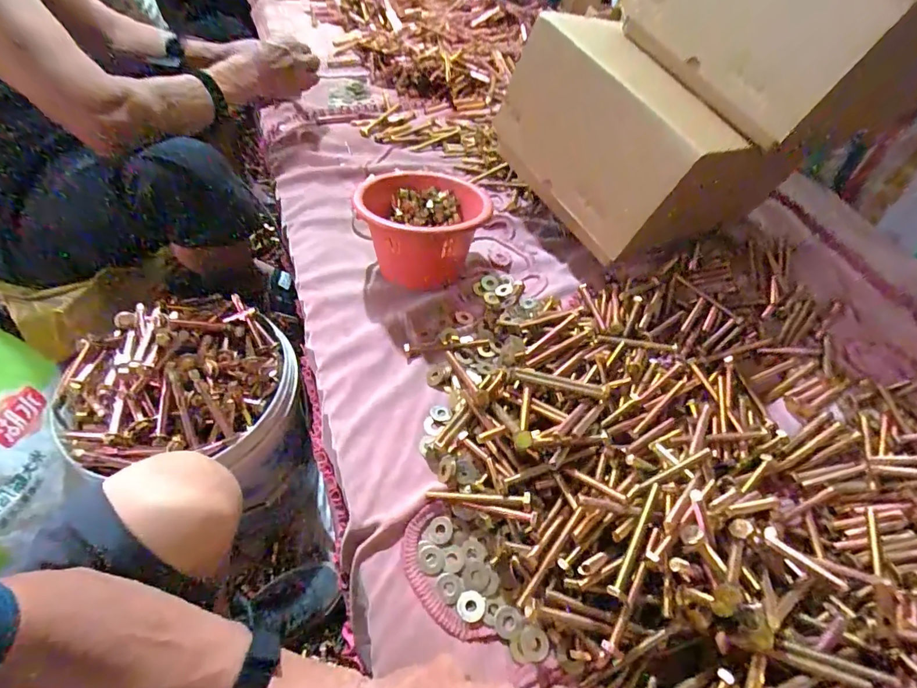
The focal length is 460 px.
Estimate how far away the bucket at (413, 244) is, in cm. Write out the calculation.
Endpoints: (353, 209), (493, 209)
Physical size ≈ 18.9 cm
Apparent size = 493 - 353 = 140 px
Distance from the camera = focal length · physical size / apparent size = 460 · 18.9 / 140 = 62.1 cm
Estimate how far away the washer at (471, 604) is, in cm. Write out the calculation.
Endpoints: (471, 590), (471, 623)
Physical size ≈ 3.0 cm
Apparent size = 623 - 590 = 33 px
Distance from the camera = focal length · physical size / apparent size = 460 · 3.0 / 33 = 41.8 cm
